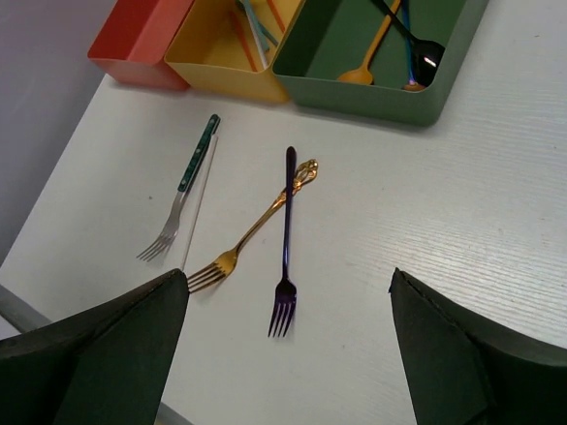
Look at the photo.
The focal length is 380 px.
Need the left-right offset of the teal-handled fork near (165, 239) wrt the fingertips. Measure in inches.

left by 7in

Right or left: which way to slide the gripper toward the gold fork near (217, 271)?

left

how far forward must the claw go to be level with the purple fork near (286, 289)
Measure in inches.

5in

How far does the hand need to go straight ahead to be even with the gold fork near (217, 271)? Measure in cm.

16cm

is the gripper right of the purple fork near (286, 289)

yes

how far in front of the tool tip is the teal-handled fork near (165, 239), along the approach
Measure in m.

0.22m

